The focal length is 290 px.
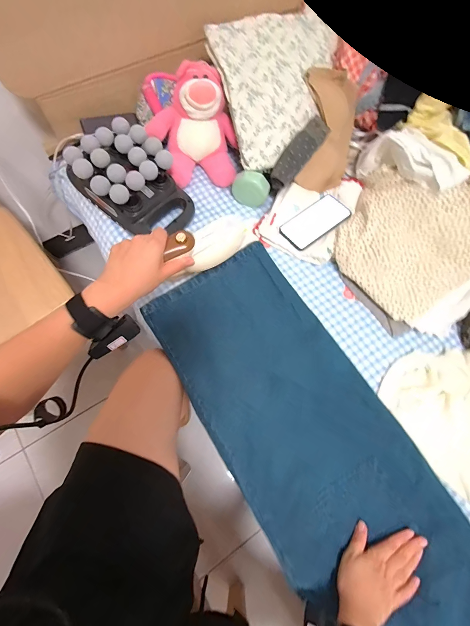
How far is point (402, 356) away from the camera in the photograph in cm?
59.4

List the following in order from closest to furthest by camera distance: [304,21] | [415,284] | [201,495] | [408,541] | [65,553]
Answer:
[65,553], [408,541], [415,284], [304,21], [201,495]

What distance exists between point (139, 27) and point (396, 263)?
70.5cm

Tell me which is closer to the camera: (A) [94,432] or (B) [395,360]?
(A) [94,432]

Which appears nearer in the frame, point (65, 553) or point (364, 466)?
point (65, 553)

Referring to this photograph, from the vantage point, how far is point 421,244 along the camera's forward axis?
574mm

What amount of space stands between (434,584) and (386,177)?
0.751 metres

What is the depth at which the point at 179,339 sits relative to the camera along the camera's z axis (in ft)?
1.877

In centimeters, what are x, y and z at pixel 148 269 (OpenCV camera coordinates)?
(-11.8, -6.0, 39.9)

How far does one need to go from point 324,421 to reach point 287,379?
0.099 m

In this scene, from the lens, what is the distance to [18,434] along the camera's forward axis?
35.23 inches

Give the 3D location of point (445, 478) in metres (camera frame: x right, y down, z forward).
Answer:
(0.378, 0.298, 0.526)

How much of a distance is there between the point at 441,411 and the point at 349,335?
212 mm

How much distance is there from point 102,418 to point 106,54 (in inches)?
28.89

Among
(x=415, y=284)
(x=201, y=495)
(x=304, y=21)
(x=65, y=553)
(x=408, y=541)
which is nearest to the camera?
(x=65, y=553)

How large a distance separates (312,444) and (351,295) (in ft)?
1.045

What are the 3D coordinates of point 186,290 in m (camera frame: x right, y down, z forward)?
(-0.101, -0.047, 0.603)

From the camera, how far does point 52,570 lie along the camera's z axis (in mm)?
374

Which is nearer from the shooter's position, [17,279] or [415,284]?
[415,284]

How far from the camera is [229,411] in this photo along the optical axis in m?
0.535

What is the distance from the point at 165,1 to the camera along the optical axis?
56.8 cm

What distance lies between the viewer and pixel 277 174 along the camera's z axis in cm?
63.2

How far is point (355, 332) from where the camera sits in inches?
24.09
